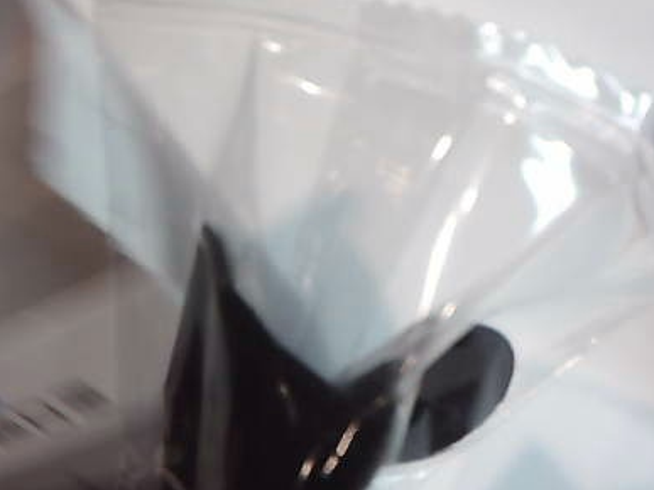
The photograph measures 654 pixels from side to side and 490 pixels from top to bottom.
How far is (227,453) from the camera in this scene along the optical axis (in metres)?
0.093

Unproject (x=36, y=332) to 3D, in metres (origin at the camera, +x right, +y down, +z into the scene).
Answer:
(-0.062, 0.018, 0.163)

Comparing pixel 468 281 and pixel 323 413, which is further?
pixel 468 281

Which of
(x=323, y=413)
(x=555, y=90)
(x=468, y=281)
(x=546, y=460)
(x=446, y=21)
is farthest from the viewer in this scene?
(x=446, y=21)

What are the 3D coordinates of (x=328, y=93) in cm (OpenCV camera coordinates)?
(0.1, -8.1, 40.8)

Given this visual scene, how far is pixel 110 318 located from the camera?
169 millimetres

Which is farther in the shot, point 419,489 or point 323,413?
point 419,489

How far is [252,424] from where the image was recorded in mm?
93

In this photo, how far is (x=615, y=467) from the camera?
0.264 m

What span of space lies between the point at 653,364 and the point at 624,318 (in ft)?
0.065

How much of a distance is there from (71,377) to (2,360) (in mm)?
18

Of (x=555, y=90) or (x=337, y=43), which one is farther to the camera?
(x=337, y=43)

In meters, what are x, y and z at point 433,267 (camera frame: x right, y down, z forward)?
(0.045, 0.010, 0.330)

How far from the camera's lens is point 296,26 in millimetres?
443

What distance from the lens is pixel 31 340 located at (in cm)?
16.4

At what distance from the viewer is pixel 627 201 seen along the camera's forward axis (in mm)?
318

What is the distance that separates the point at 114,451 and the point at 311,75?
258 mm

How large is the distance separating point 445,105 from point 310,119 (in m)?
0.072

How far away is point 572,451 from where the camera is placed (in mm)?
271

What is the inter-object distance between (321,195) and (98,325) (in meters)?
0.214

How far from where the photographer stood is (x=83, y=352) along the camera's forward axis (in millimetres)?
174

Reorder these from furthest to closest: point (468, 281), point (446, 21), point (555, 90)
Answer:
point (446, 21), point (555, 90), point (468, 281)

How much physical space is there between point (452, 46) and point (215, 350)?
32.9 centimetres
